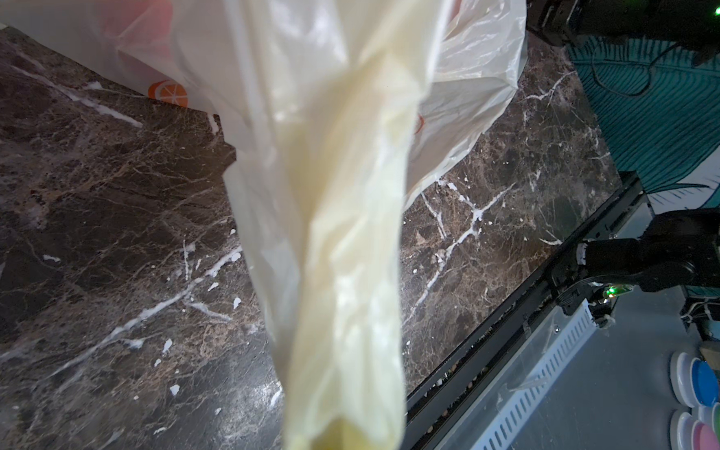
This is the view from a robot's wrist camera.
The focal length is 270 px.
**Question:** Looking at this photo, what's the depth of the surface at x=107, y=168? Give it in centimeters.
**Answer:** 20.0

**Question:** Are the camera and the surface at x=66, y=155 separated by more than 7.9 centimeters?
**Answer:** yes

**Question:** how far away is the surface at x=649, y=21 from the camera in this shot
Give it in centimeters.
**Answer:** 23.9

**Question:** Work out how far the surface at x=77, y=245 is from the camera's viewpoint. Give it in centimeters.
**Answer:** 18.8

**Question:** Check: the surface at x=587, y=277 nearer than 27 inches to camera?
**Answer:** yes

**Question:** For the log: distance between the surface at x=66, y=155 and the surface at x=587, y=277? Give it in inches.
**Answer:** 24.3

